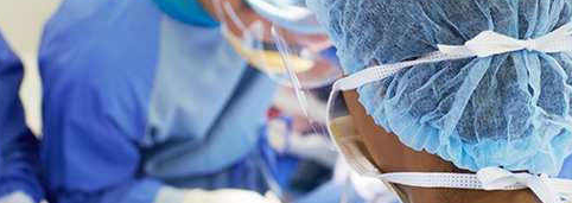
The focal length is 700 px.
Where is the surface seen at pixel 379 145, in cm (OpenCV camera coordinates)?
(11, 5, 84)

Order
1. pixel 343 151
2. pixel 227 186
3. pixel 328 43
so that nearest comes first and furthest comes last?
pixel 343 151 < pixel 328 43 < pixel 227 186

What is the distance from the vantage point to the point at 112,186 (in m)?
1.86

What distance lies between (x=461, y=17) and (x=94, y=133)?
1.25 m

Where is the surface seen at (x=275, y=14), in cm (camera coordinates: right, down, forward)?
(-2, -16, 132)

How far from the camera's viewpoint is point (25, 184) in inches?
74.2

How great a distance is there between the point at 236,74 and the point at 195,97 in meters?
0.14

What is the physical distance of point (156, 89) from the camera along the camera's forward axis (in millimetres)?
1788

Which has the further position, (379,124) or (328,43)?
(328,43)

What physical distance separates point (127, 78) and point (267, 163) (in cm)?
63

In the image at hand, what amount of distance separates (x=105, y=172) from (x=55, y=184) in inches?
5.9

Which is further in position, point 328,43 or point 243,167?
point 243,167

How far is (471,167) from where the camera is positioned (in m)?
0.74

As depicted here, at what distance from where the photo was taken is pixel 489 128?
71 centimetres

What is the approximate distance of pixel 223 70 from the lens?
6.24 ft

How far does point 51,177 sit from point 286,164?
79 cm

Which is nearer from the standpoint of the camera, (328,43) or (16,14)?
(328,43)

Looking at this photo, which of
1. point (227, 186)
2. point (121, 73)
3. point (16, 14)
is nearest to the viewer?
point (121, 73)

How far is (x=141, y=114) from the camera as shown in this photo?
5.82ft

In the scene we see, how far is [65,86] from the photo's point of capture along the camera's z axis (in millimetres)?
1751

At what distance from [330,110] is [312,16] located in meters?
0.39

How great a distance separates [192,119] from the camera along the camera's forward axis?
1860 mm

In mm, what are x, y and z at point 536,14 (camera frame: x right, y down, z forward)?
(257, -89, 700)
